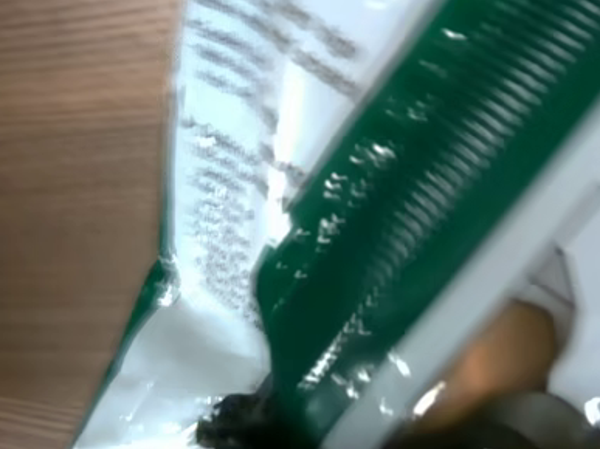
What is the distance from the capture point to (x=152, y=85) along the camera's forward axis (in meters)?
0.139

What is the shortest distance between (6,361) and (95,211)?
0.330 feet

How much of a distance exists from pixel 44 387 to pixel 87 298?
0.064 m

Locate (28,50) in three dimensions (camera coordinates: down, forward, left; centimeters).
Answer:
(-4.8, 14.6, 7.4)

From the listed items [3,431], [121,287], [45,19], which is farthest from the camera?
[3,431]

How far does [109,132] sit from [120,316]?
0.070m

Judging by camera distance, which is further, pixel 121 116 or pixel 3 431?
pixel 3 431

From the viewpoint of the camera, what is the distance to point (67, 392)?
22.1 centimetres

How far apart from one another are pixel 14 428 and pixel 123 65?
19.4 cm

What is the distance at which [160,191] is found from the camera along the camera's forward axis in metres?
0.155

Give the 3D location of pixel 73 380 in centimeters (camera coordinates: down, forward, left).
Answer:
(6.3, 21.6, 9.1)

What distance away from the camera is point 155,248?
16.6cm

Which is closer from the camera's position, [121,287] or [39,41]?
[39,41]

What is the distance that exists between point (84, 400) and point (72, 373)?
0.015 metres

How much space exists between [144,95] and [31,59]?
35 millimetres

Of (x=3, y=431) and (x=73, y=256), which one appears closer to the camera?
(x=73, y=256)

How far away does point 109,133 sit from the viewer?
151 mm

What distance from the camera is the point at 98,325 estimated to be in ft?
0.635

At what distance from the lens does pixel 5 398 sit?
23.8cm

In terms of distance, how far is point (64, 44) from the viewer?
14.2 cm

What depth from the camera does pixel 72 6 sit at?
0.136 metres

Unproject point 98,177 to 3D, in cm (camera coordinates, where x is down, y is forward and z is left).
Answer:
(-1.4, 16.0, 6.1)

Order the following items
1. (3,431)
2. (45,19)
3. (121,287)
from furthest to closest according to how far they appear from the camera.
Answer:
(3,431)
(121,287)
(45,19)
